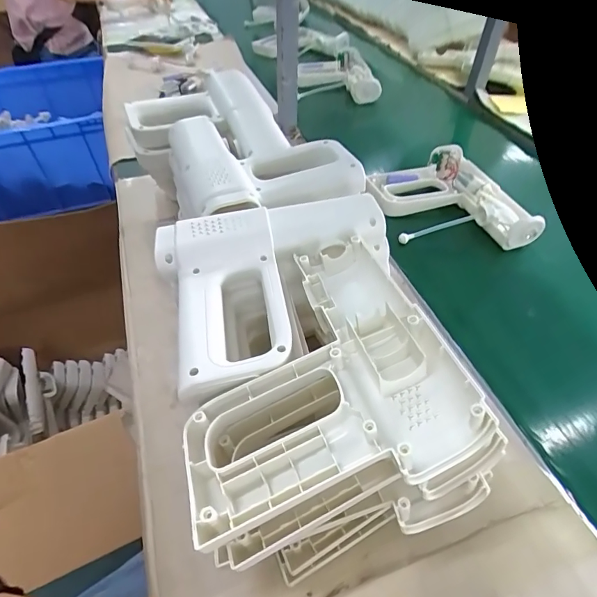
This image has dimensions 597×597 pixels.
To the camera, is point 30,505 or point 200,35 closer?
point 30,505

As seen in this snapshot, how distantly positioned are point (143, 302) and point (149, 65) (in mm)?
761

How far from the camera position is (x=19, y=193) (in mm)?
1053

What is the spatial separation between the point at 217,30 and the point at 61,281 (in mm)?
904

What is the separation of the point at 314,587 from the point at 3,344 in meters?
1.135

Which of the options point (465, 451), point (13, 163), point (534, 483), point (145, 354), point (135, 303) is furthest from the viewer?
point (13, 163)

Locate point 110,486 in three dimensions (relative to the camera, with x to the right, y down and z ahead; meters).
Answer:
(-0.340, 0.338, 0.762)

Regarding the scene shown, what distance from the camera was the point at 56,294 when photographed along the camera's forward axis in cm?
108.3

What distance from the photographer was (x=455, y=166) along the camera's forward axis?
0.705 meters

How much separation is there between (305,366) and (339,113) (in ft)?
3.104

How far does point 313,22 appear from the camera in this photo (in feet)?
4.795

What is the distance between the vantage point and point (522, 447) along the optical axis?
380 millimetres

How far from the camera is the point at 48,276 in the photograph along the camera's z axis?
1.032 metres

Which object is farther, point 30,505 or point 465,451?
point 30,505

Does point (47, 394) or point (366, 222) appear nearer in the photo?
point (366, 222)

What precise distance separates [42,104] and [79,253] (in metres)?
0.554

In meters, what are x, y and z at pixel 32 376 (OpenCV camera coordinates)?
(-0.696, 0.203, 1.105)

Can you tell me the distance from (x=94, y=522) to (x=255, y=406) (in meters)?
0.654

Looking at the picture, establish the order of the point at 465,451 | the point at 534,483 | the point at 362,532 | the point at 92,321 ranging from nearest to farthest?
the point at 465,451
the point at 362,532
the point at 534,483
the point at 92,321

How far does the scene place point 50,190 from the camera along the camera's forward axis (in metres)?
1.075

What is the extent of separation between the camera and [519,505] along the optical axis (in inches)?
13.75

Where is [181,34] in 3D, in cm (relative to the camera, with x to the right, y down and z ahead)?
(-34.4, -77.4, 123.8)

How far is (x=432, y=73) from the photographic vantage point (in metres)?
1.011
